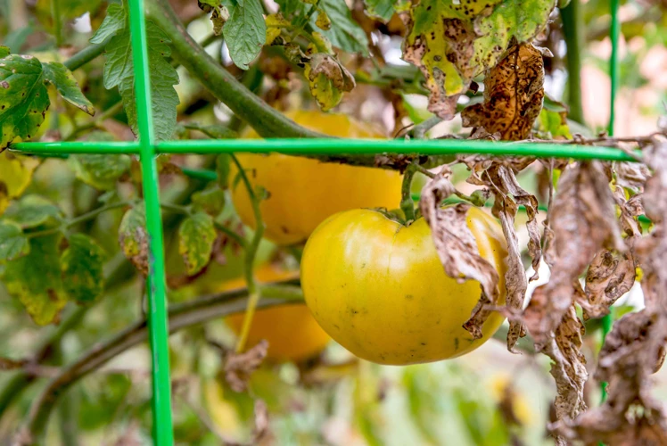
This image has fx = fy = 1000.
How far apart are the dried curled leaf at x=574, y=242 and the small green leaflet at x=158, y=78 in real space, point to point (inches)? No need to be exact.
Estimated: 8 inches.

Using depth, how far is the horizontal green bar at x=333, y=147 from the large yellow tomato at x=394, y=286 (inches)? No need to be exact.
approx 3 inches

I need the actual distance from the spot at pixel x=338, y=124 to the spot at pixel x=378, y=260, not the on-screen one. Give it in inches. No need to be exact.
Around 6 inches, point to point.

